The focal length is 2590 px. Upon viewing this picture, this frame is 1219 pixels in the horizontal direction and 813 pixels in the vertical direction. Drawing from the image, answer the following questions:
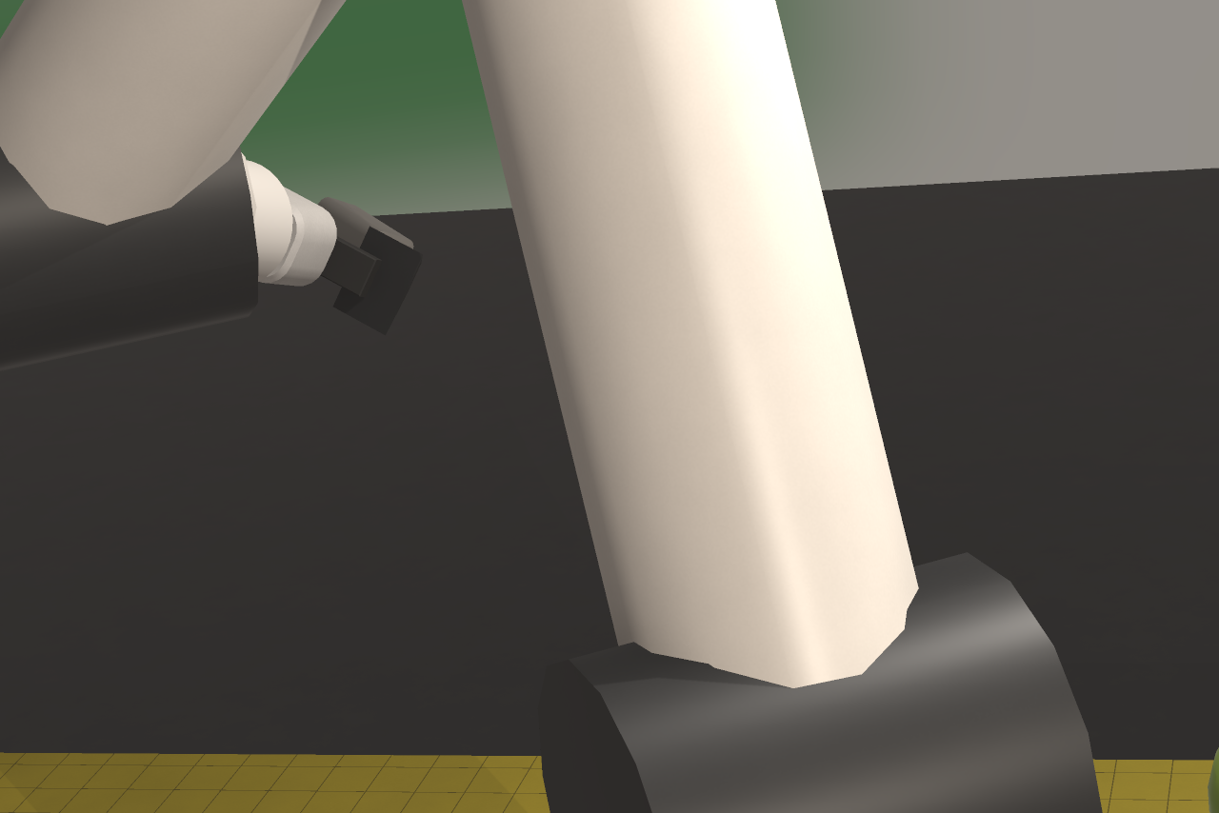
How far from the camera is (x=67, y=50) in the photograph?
0.774 metres

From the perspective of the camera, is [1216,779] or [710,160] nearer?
[710,160]

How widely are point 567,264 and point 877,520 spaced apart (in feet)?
0.334

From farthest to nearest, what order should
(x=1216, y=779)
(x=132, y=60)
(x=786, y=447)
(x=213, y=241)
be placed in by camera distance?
1. (x=1216, y=779)
2. (x=213, y=241)
3. (x=132, y=60)
4. (x=786, y=447)

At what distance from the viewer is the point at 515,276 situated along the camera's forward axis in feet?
17.200

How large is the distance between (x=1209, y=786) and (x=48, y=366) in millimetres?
4303

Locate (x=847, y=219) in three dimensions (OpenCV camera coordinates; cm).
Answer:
(49.1, -38.6, 533.8)

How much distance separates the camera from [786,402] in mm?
643

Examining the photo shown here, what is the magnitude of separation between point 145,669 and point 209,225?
2.820 meters

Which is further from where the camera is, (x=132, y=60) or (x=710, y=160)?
(x=132, y=60)

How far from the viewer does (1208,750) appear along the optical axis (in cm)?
295.6

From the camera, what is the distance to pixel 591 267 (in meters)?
0.649

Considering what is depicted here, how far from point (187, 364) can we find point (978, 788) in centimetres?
440.4

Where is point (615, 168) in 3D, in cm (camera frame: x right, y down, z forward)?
(0.2, -5.9, 64.3)

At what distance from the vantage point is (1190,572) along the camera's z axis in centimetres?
343.3

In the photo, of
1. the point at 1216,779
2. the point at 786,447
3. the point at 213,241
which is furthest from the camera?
the point at 1216,779

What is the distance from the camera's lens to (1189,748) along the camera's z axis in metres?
2.966

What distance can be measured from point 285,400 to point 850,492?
405.1 centimetres

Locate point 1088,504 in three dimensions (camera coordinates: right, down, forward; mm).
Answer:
(686, 140, 3705)

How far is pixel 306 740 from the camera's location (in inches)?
129.34

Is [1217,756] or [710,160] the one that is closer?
[710,160]

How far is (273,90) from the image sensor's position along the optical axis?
2.615 feet

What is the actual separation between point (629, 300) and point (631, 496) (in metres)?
0.050
